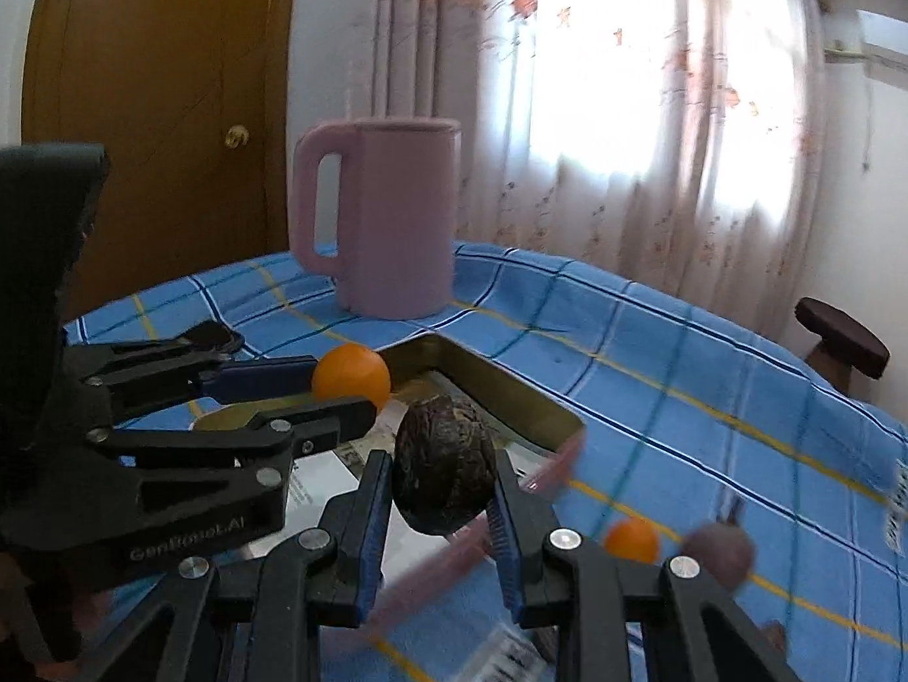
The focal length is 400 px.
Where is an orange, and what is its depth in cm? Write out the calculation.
Position in the image: (353, 377)
Edge pixels: (315, 368), (390, 381)
Apparent span = √((390 - 315)² + (381 - 368)²) = 76 px
Physical span ≈ 3.4 cm
Distance = focal length × physical span / apparent span = 400 × 3.4 / 76 = 17.9 cm
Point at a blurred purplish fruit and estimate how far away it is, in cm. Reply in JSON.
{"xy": [719, 552], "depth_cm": 15.1}
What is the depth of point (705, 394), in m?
0.316
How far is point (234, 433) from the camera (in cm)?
11.1
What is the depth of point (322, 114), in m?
0.824
